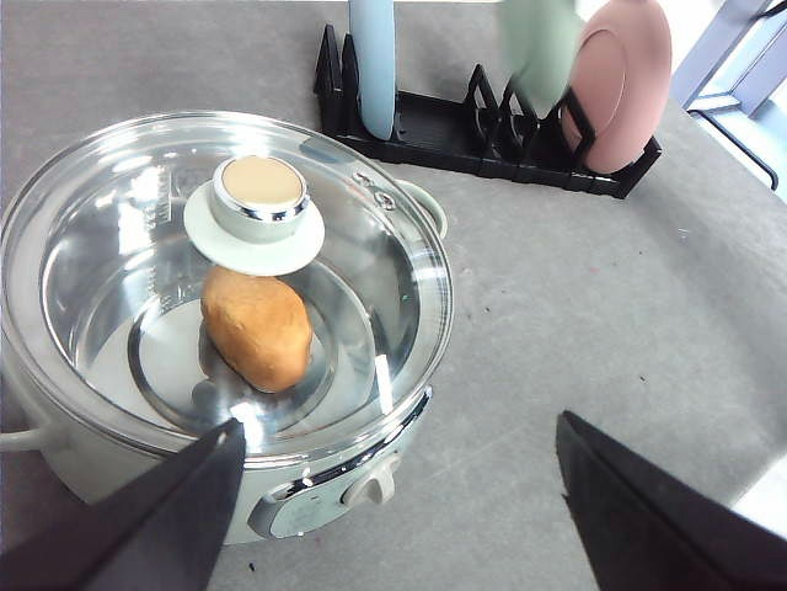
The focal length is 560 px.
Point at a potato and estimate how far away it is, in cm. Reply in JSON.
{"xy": [258, 325], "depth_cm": 33.6}
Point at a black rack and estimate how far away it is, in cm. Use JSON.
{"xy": [476, 136], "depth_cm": 69.4}
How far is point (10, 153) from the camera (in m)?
0.483
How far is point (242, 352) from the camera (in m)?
0.342
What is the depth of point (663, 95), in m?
0.598
